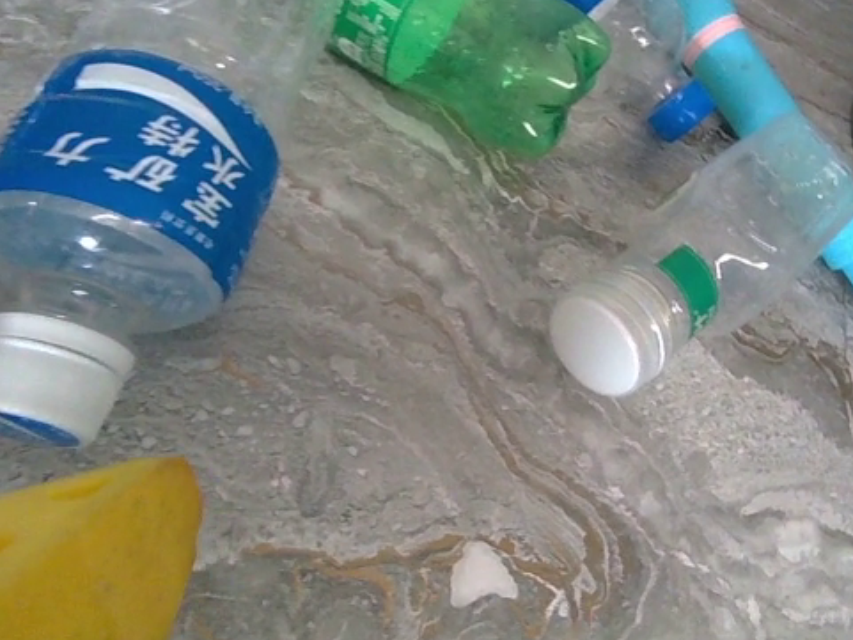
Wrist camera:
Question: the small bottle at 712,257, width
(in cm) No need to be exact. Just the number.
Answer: 5

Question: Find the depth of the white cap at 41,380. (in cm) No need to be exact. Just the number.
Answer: 14

